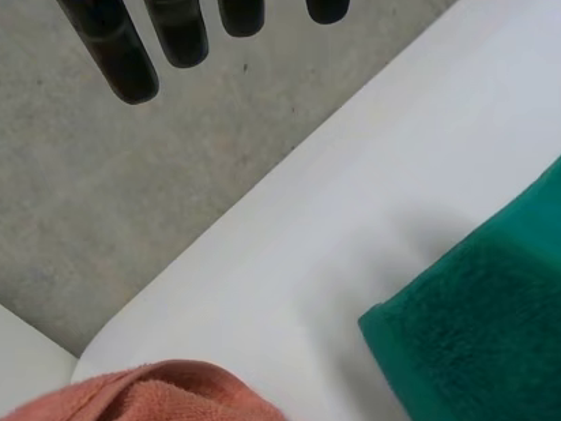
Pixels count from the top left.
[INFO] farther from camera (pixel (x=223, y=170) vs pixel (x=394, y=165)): Pixel (x=223, y=170).
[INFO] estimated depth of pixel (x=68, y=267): 606 mm.
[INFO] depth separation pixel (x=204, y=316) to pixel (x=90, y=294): 207 mm.
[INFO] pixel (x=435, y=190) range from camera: 301 mm.
